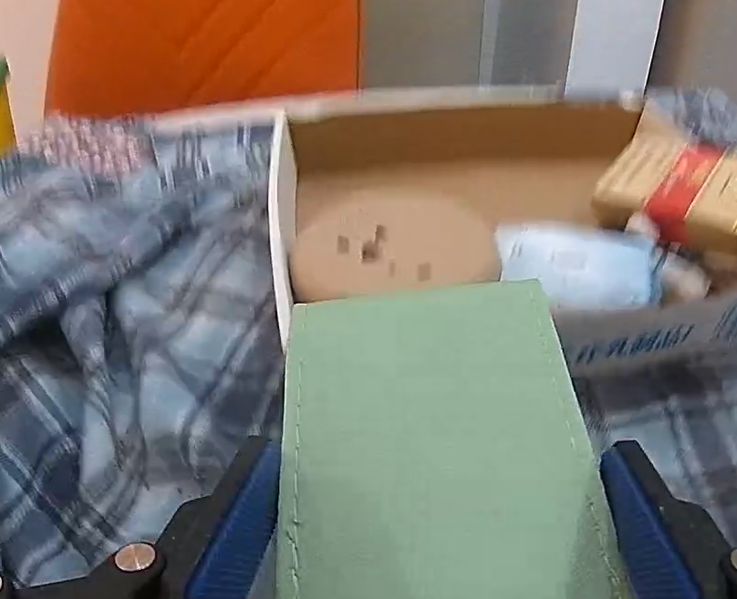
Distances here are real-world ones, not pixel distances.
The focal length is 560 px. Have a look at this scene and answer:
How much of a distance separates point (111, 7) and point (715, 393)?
59.2cm

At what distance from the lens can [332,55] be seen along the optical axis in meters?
0.44

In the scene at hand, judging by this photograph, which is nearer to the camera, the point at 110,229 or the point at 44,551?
the point at 44,551

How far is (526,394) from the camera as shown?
12.3 cm

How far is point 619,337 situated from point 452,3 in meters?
0.96

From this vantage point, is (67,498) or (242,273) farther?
(242,273)

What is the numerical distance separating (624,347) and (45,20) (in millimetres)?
1650

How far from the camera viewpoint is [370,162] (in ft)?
1.08

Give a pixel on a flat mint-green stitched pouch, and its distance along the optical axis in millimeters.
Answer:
[421, 385], 128 millimeters

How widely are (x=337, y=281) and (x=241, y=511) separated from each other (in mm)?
118

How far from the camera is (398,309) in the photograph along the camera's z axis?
0.14 meters

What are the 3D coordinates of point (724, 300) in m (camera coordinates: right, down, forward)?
(0.141, 0.000, 0.191)

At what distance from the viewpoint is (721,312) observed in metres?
0.20

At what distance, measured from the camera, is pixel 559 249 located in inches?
8.87

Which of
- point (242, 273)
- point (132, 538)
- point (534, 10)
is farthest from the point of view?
point (534, 10)

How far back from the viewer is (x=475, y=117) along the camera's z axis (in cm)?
32.3

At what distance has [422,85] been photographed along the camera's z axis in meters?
1.07

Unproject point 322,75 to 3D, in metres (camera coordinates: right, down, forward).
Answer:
(-0.042, -0.190, 0.450)

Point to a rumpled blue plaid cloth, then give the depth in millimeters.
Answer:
(11, 348), 197 millimeters
